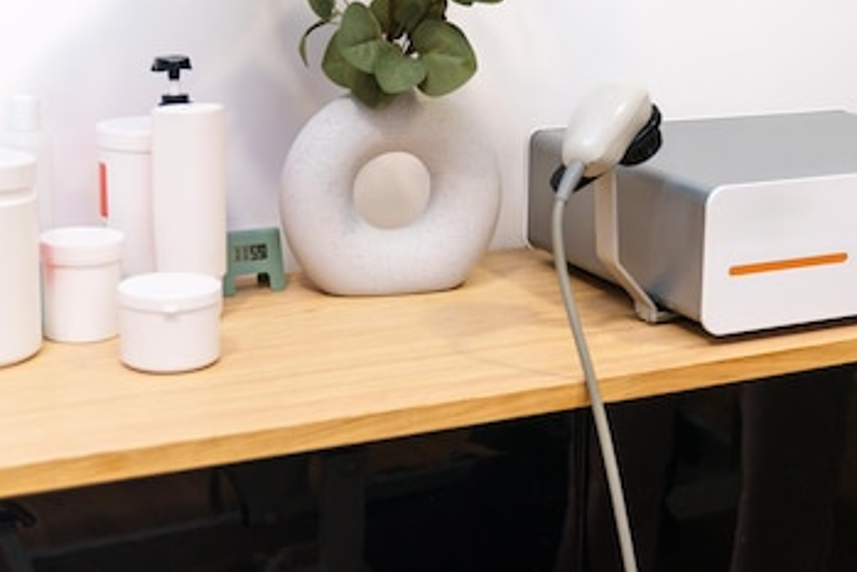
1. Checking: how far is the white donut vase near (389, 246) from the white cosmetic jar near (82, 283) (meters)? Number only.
0.292
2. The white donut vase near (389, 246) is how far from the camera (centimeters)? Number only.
194.4
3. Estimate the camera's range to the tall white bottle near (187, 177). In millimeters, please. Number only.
1844
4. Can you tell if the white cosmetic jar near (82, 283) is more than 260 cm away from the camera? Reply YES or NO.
NO.
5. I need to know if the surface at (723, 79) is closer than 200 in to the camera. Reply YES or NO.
YES.
